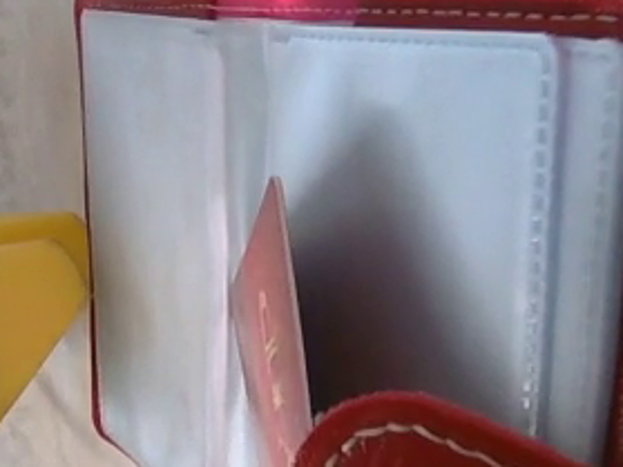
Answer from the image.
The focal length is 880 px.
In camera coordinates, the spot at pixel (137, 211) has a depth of 18.0 cm.
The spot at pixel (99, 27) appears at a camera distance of 18.7 cm.
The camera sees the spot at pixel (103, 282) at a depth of 19.8 cm.
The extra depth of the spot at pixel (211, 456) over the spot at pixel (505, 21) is 6.0 cm.
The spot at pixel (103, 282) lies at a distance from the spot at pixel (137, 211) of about 2.6 cm.
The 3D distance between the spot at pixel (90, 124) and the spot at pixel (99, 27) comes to 2.3 cm.
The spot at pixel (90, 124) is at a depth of 20.0 cm.
